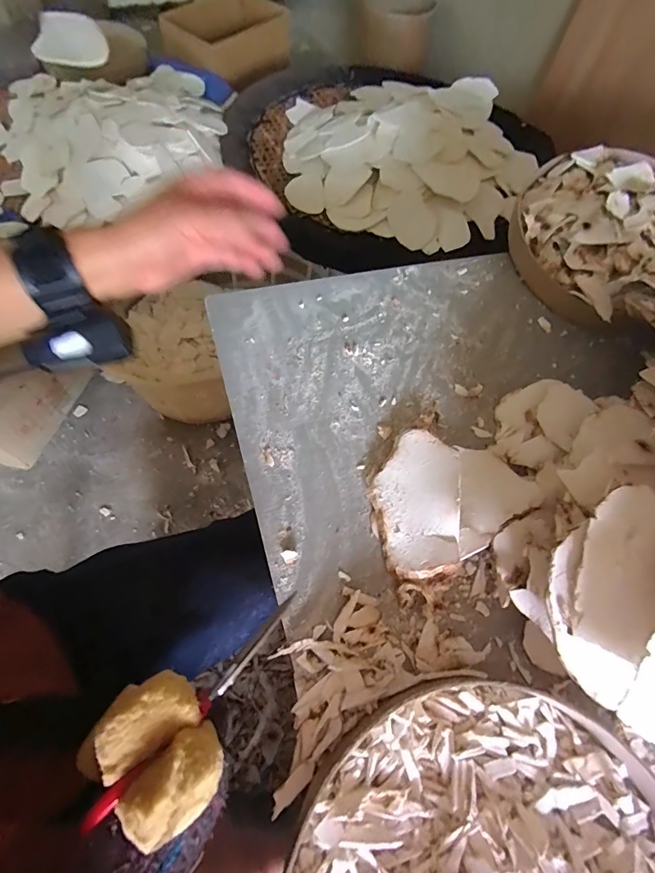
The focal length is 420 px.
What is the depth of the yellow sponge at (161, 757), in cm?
25.2
